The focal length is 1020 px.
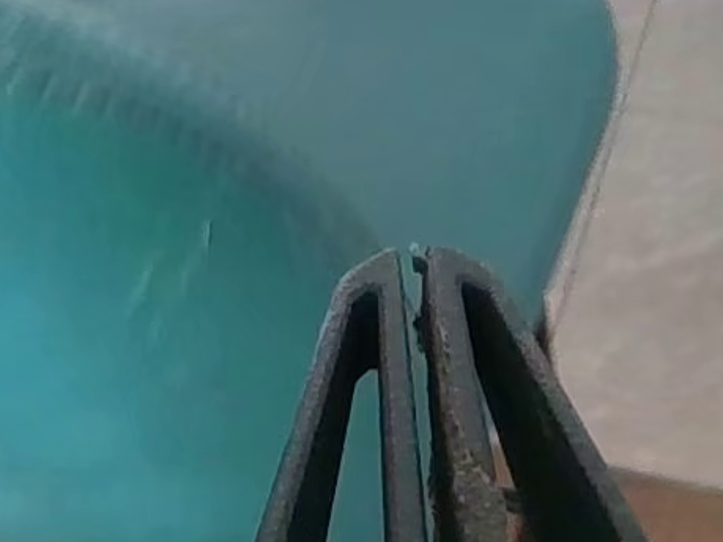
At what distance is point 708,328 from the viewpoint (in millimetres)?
1127

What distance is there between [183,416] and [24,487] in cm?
4.2

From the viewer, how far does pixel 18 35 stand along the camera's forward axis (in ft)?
0.474

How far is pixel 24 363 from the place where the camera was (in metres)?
0.175

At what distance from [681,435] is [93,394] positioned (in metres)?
0.928

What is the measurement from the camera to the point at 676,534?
0.942 m

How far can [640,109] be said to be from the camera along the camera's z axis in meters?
1.433

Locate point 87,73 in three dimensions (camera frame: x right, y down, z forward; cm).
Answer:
(-4.1, -2.9, 15.1)

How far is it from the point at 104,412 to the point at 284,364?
1.44 inches

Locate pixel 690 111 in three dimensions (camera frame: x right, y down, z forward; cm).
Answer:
(45.3, -22.0, 141.8)

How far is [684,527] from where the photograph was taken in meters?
0.949

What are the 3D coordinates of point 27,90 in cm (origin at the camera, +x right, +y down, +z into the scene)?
(-4.8, -2.6, 14.3)

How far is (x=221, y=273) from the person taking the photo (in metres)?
0.181

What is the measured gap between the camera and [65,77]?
0.483 feet

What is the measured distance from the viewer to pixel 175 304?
0.179 meters
